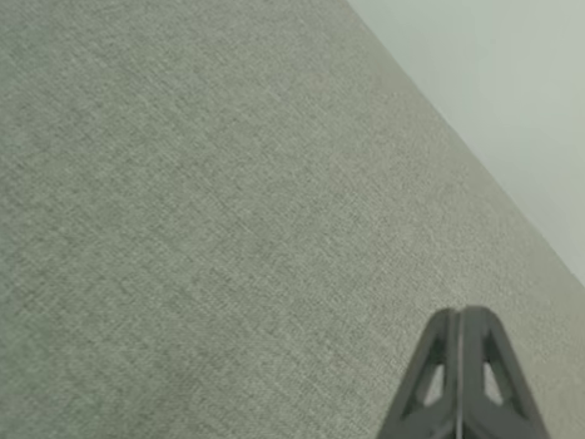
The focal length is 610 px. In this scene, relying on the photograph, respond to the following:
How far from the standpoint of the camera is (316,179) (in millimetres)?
304

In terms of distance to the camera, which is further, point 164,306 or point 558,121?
point 558,121

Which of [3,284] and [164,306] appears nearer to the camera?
[3,284]

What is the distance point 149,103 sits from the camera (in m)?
0.260

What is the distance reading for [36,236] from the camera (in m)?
0.195

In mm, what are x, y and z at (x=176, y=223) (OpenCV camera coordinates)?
(-39, 2, 229)

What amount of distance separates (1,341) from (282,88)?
20.4cm

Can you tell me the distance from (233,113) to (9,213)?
12.1 cm

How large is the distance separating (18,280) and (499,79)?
48.7 cm

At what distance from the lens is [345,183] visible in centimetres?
31.8

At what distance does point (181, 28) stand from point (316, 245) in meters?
0.119

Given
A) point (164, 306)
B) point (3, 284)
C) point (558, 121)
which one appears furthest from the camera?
point (558, 121)

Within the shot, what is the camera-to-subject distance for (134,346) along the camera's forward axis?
19.1 centimetres

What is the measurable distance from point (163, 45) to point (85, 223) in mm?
113

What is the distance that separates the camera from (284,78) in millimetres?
345

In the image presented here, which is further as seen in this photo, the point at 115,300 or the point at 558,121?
the point at 558,121

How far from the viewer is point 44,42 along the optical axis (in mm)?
245

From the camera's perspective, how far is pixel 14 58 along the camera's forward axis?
0.757 feet

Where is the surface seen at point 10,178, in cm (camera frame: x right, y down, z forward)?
(-7.9, -1.0, 20.1)

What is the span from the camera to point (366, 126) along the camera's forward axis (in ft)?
1.234

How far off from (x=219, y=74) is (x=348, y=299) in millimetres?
122

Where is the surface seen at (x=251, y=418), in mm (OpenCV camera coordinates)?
(-13, 64, 198)

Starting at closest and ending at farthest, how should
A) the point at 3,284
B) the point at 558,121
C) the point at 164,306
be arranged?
the point at 3,284 < the point at 164,306 < the point at 558,121
